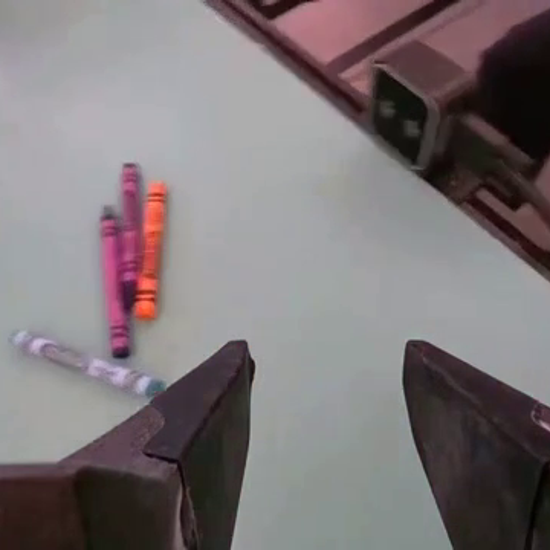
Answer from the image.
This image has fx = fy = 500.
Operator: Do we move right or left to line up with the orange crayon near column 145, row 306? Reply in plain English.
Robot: Left!
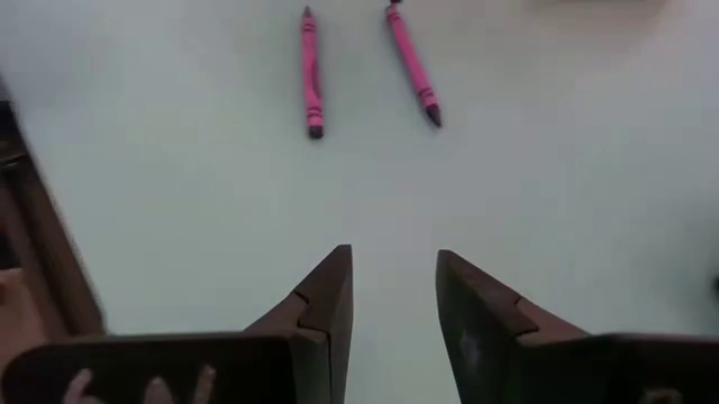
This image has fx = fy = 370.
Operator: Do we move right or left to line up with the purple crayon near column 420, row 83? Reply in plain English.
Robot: Right!
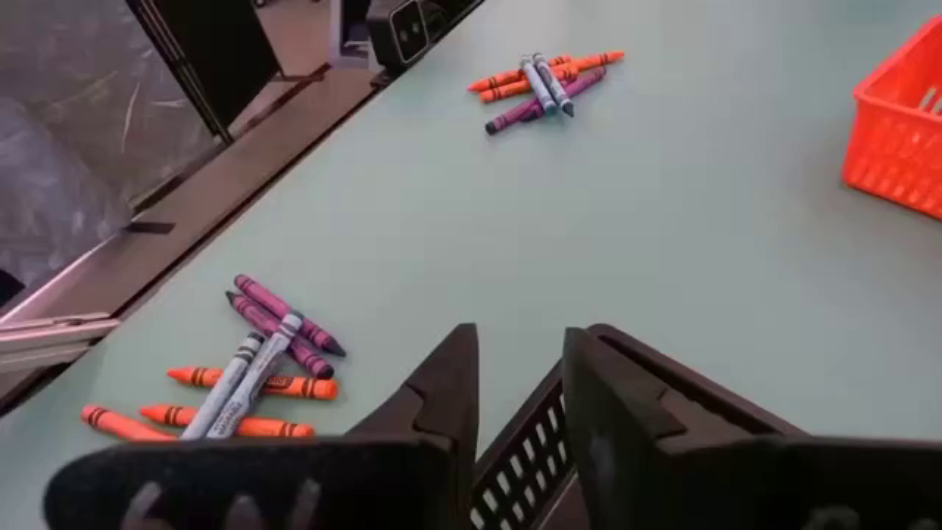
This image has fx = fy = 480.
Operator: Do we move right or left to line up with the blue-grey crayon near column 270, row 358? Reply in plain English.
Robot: Left!
